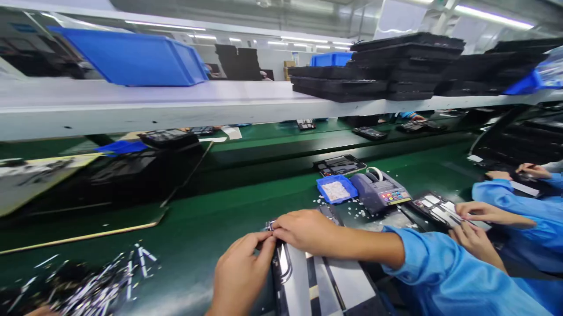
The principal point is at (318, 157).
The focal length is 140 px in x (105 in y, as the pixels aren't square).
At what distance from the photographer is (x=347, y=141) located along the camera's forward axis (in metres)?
1.004

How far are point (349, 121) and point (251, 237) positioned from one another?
1.390 metres

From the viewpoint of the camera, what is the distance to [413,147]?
3.400 feet

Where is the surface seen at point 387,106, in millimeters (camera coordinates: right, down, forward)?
(196, -192, 395)

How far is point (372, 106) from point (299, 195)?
48.1 centimetres

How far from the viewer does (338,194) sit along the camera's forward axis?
58.6 centimetres

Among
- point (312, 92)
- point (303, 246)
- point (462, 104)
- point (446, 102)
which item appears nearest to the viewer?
point (303, 246)

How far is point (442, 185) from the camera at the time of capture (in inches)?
26.81

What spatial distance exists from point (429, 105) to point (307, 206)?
2.049ft

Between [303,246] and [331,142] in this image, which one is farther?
[331,142]

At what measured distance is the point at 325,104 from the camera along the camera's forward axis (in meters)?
0.326

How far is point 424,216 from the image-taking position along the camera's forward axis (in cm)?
51.6

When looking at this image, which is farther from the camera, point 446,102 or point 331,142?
point 331,142

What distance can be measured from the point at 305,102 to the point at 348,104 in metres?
0.112

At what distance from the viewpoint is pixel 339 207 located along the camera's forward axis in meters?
0.541

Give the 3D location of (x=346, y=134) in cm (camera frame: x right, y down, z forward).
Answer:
(22.3, -25.2, 111.2)

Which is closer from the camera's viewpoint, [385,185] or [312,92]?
[312,92]

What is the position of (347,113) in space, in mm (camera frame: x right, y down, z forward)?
(81, -159, 378)

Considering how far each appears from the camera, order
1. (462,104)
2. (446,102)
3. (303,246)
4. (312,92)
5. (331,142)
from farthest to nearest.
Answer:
(331,142) → (462,104) → (446,102) → (312,92) → (303,246)

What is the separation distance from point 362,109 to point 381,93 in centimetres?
6.3

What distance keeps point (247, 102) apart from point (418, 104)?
47.9 centimetres

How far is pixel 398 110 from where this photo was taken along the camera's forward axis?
41.6cm

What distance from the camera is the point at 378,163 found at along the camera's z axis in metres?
0.809
